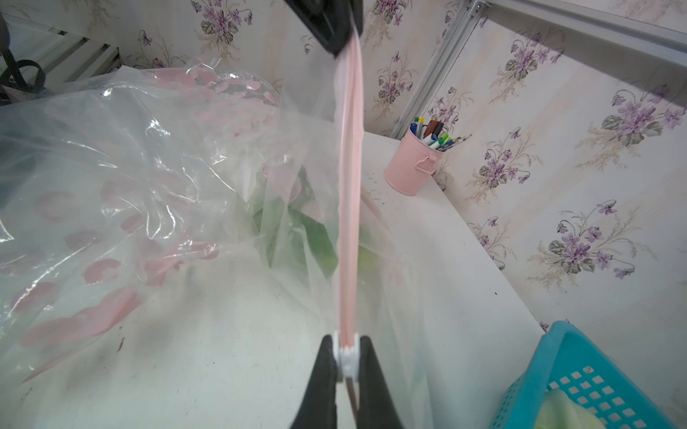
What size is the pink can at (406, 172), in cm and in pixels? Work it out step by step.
Real span ≈ 11.1 cm
Edges: (395, 189), (425, 144)
Span in the image = √((425 − 395)² + (189 − 144)²) = 54 px
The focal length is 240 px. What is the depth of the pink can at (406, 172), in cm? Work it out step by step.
Distance from the camera = focal length × real span ÷ span in the image = 240 × 11.1 ÷ 54 = 49.3 cm
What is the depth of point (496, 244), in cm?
54.6
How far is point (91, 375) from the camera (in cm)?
17.8
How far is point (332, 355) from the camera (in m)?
0.082
